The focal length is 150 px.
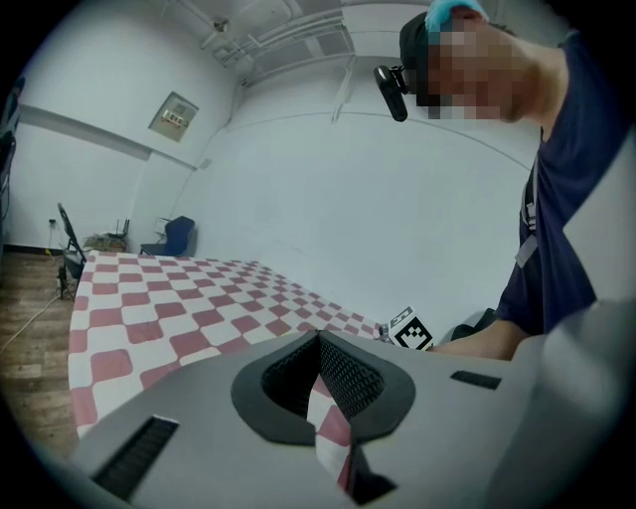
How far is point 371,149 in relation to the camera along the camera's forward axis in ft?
2.60

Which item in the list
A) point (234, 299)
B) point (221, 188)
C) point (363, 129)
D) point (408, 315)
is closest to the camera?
point (408, 315)

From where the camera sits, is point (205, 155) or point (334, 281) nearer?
point (334, 281)

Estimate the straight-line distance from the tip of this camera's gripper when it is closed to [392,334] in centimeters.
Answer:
17.2

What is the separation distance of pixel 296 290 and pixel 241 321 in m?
0.43

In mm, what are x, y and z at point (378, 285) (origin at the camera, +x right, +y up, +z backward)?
(336, -173, -779)

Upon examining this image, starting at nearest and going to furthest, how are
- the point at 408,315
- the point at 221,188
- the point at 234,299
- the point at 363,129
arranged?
the point at 408,315, the point at 234,299, the point at 363,129, the point at 221,188

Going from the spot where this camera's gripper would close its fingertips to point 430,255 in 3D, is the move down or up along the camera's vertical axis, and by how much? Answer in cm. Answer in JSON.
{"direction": "up", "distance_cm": 4.4}

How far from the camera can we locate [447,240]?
0.65 m

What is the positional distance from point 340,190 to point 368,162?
0.811 ft

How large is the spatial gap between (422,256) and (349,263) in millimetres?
405

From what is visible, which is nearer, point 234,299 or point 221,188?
point 234,299

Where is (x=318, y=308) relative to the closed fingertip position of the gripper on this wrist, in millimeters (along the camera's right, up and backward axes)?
(0, -212, -594)

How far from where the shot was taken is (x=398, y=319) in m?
0.24

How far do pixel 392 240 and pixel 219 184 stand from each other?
5.395 ft

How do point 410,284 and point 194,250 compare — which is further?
point 194,250

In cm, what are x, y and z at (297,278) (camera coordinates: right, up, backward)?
(-12.3, -15.8, -94.8)

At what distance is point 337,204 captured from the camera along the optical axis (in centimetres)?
86.7

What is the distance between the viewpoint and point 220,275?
2.036 ft

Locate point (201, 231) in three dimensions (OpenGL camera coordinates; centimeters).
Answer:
(-126.0, 25.3, -139.4)

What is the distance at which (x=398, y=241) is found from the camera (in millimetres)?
745

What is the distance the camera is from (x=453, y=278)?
0.64 m

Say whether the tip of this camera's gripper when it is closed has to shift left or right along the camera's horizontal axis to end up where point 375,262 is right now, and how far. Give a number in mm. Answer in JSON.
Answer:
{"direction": "right", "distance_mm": 311}

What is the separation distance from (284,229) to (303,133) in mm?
764

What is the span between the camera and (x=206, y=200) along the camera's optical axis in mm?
1379

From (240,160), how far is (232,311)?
4.595 feet

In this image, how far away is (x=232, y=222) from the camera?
1.20 metres
